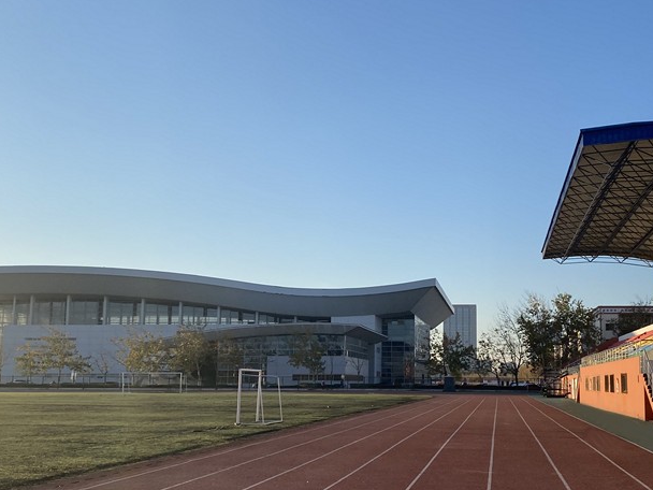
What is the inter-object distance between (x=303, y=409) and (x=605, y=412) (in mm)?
16524

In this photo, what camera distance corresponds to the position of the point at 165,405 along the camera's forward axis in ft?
135

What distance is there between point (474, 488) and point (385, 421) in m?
17.8

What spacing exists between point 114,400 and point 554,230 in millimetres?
33625

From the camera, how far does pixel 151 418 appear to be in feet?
97.2

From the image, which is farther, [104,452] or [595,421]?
[595,421]

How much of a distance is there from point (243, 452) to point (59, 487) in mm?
5906

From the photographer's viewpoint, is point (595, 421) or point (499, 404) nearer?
point (595, 421)

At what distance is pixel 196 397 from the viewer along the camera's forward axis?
55952 millimetres

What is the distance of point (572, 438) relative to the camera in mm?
20755

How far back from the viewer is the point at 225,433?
22535 mm

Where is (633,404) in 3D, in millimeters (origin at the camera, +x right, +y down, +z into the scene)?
(14044, 7309, 28884)

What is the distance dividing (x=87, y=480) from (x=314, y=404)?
3059 centimetres

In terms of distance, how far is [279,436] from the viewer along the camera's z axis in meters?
22.0

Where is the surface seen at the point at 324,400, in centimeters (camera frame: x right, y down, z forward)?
(-5, 1163, 4943)

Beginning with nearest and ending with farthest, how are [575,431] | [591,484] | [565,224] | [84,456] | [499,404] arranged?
[591,484] < [84,456] < [575,431] < [565,224] < [499,404]

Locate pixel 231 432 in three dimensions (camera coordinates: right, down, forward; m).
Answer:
(-3.20, 6.43, 22.89)

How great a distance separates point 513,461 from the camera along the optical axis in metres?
15.4

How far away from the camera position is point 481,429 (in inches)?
991

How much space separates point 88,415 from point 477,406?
2422cm

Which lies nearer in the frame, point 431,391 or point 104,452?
point 104,452

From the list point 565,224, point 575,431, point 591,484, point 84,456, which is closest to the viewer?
point 591,484

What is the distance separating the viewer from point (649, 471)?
13.4m
